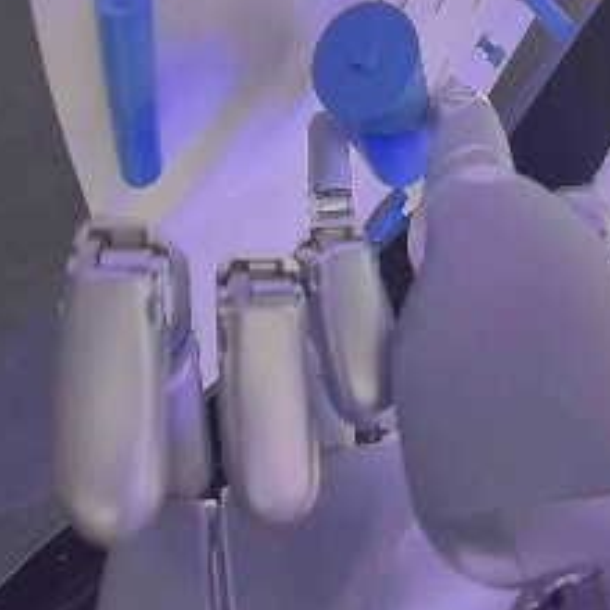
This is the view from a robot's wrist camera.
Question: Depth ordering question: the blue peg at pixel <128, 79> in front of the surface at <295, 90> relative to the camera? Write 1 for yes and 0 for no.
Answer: 1

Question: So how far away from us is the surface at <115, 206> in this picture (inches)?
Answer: 5.2in.

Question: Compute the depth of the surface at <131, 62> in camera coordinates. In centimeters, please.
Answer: 7.9cm.

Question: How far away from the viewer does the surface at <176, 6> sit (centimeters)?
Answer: 9.0cm.

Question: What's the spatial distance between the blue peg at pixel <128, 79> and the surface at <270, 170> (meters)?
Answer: 0.106m.

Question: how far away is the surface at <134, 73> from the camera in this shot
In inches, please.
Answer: 3.2in.

